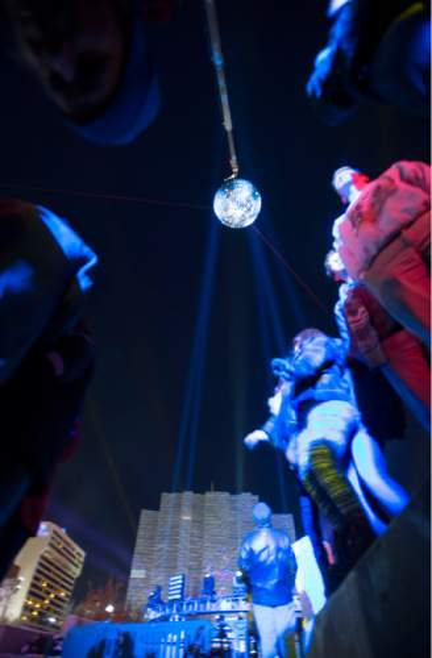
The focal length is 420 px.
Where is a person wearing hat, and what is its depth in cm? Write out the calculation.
Location: (329, 450)
Edge pixels: (298, 334), (356, 561)
Span in the image = √((356 − 298)² + (561 − 334)²) = 234 px
Physical span ≈ 150.0 cm
Depth = focal length × physical span / span in the image = 420 × 150.0 / 234 = 269.2 cm
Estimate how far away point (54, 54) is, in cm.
120.9
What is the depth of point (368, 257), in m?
2.325
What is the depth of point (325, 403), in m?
2.922
